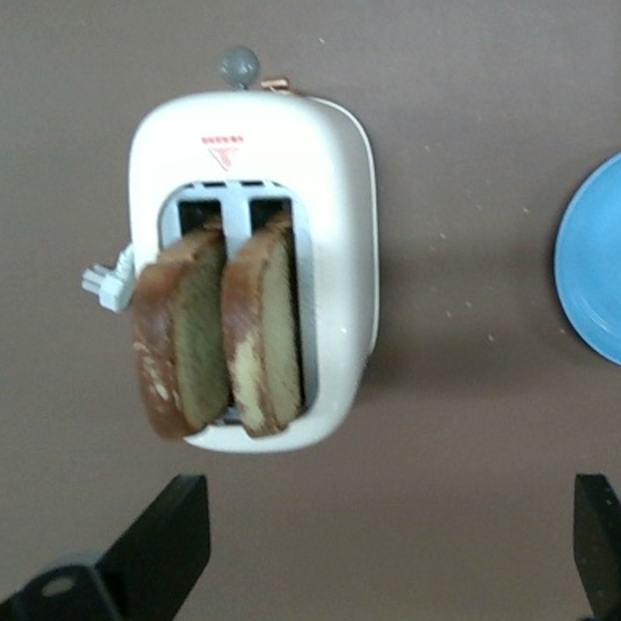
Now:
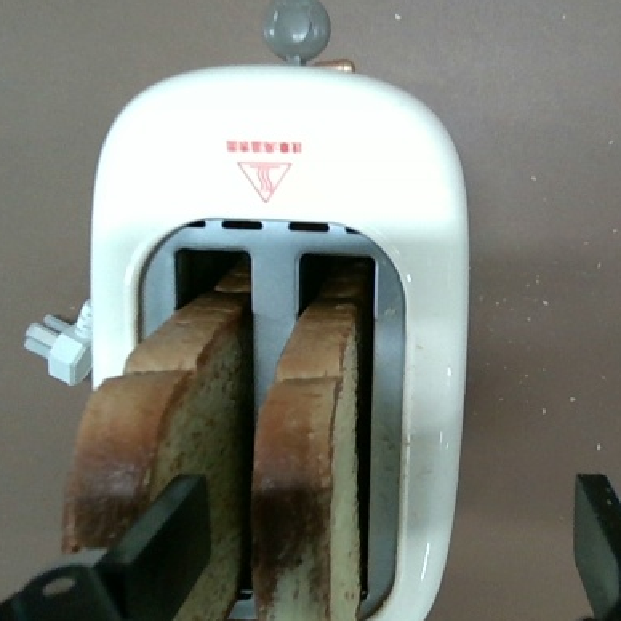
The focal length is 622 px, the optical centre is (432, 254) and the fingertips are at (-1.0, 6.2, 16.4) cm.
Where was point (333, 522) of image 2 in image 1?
[263, 325]
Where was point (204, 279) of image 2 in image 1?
[196, 220]
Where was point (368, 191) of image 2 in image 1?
[284, 161]
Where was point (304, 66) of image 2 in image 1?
[246, 90]
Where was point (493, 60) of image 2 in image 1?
[392, 66]
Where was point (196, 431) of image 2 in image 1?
[195, 295]
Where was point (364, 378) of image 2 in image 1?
[292, 272]
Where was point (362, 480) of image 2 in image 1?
[296, 333]
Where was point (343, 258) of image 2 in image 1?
[274, 200]
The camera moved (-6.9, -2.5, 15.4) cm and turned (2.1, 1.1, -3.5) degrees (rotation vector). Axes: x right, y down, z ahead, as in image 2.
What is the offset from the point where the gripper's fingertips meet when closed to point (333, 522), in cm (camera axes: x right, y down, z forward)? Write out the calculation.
Match in image 1: (263, 325)
Lens distortion: small
Corrected for the turn = (263, 325) rotated by (-2.1, -1.1, 3.5) degrees = (245, 338)
Shift in y = 338 − 522 = -184 px
Pixels from centre = 338 − 254 = 84 px
Depth = (focal length × move down − pixels from centre × move ahead) ÷ shift = (622 × (-2.5) − 84 × 15.4) ÷ (-184) = (-1555 − 1293.6) ÷ (-184) = -2848.6 ÷ (-184) = 15.5 cm
Right of the camera = (x − centre x) × depth ÷ focal length = (333 − 432) × 15.5 ÷ 622 = -2.5 cm
Down from the camera = (y − centre y) × depth ÷ focal length = (522 − 254) × 15.5 ÷ 622 = 6.7 cm
From the fingertips = (right, down, depth) − fingertips = (-2.5, 6.7, 15.5) − (-1.0, 6.2, 16.4) = (-1.5, 0.5, -0.9) cm
Between the fingers? yes
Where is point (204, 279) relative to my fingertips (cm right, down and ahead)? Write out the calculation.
Match in image 1: (196, 220)
Lens distortion: small
Corrected for the turn = (196, 220) rotated by (-2.1, -1.1, 3.5) degrees = (185, 228)
Shift in y = 228 − 279 = -51 px
Pixels from centre = 228 − 254 = -26 px
Depth = (focal length × move down − pixels from centre × move ahead) ÷ shift = (622 × (-2.5) − (-26) × 15.4) ÷ (-51) = (-1555 − (-400.4)) ÷ (-51) = -1154.6 ÷ (-51) = 22.6 cm
Right of the camera = (x − centre x) × depth ÷ focal length = (204 − 432) × 22.6 ÷ 622 = -8.3 cm
Down from the camera = (y − centre y) × depth ÷ focal length = (279 − 254) × 22.6 ÷ 622 = 0.9 cm
From the fingertips = (right, down, depth) − fingertips = (-8.3, 0.9, 22.6) − (-1.0, 6.2, 16.4) = (-7.3, -5.3, 6.2) cm
Between the fingers? no
